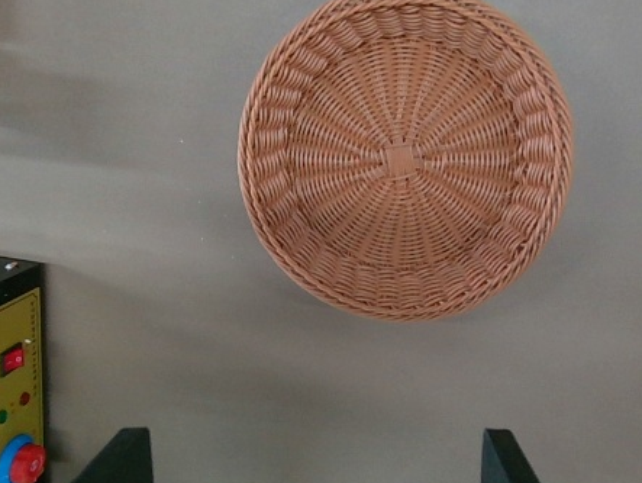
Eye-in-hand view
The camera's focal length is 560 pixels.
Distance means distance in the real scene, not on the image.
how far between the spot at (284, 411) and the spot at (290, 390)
Around 2.6 cm
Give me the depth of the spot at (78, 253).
Around 61.2 cm
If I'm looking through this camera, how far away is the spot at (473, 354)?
Around 57.9 cm
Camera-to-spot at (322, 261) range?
Around 54.9 cm
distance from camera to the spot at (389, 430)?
Around 61.2 cm
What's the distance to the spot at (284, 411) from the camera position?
Around 62.3 cm
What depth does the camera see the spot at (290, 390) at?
Around 61.7 cm
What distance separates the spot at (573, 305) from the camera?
Around 55.2 cm
